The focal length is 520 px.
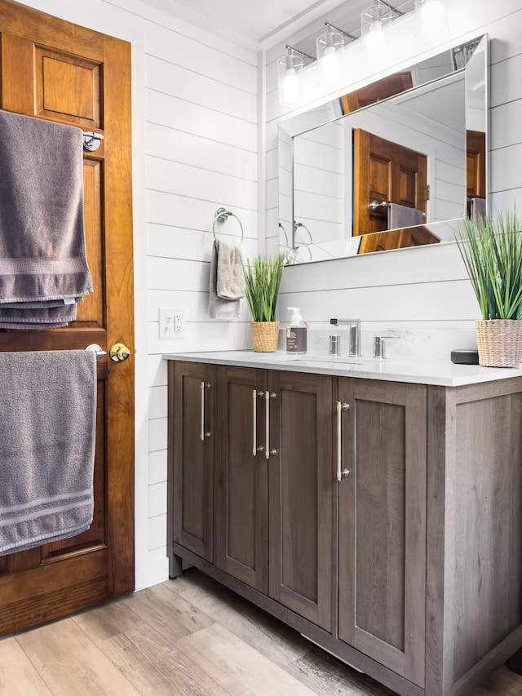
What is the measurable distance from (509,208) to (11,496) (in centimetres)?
175

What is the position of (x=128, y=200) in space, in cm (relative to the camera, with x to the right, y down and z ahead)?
(-50, -55, 195)

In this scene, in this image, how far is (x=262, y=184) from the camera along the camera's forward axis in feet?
7.91

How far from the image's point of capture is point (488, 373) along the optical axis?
129 centimetres

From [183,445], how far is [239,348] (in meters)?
0.54

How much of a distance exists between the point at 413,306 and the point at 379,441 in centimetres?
68

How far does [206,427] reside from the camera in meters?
1.95

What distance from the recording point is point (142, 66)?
2.00 metres

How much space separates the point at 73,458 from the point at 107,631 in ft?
1.95

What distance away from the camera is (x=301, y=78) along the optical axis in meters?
2.24

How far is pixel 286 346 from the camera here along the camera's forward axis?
219cm

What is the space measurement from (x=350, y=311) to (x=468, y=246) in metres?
0.54

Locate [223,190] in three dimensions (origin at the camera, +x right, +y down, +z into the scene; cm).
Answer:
(-17, -69, 229)

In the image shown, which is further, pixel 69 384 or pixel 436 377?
pixel 69 384

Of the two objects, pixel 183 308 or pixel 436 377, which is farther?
pixel 183 308

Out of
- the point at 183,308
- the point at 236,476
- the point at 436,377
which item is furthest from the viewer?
the point at 183,308

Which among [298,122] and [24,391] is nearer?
[24,391]

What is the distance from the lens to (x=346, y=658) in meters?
1.44

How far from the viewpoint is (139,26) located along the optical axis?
6.55ft

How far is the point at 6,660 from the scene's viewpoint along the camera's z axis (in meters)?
1.59

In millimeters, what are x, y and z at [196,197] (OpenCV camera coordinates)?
(-268, -628, 2188)

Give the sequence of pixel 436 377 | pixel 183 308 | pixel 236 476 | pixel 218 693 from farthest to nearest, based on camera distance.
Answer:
pixel 183 308 > pixel 236 476 > pixel 218 693 > pixel 436 377

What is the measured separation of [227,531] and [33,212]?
1.25 m
